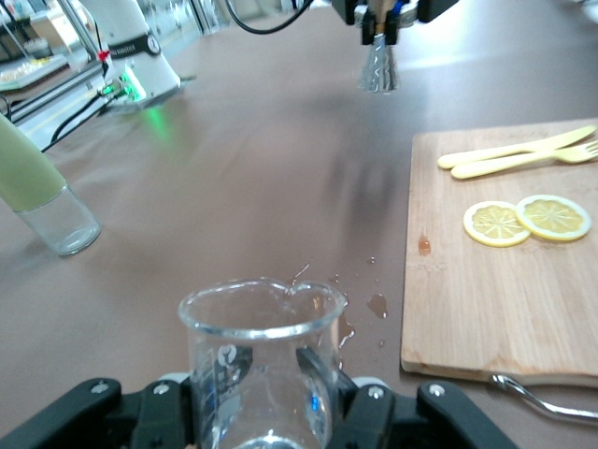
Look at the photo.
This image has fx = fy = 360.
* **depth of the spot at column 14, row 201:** 45.0 centimetres.
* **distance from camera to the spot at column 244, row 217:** 47.6 centimetres.
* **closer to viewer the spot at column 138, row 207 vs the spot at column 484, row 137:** The spot at column 484, row 137.
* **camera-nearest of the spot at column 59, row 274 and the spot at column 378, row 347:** The spot at column 378, row 347.
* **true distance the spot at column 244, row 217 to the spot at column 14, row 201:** 28.8 centimetres.
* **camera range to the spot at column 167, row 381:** 10.4 centimetres.
